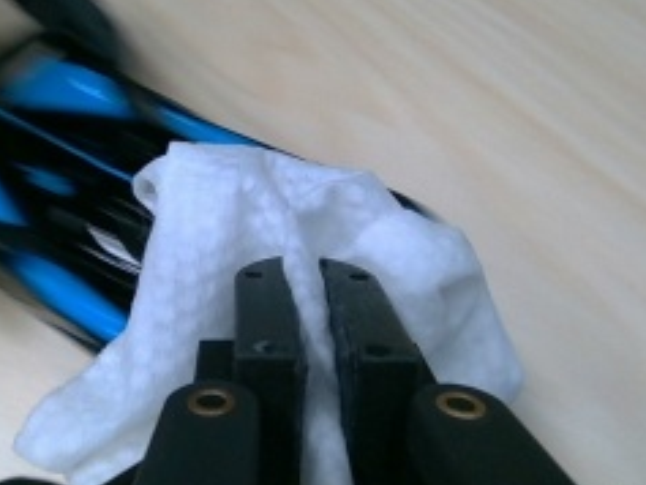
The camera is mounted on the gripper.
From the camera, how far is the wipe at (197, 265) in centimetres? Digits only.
9.4

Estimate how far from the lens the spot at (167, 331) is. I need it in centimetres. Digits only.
9.0

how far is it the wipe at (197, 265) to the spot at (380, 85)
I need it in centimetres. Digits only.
11.6

